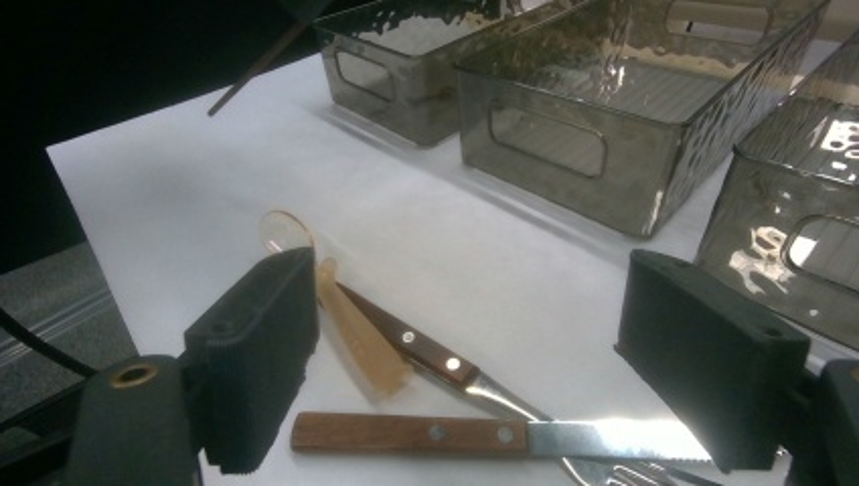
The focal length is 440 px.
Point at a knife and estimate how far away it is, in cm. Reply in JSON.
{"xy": [327, 432], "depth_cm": 18.3}
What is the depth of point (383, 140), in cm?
38.4
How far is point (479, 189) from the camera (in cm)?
31.7
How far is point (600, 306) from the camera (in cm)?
23.0
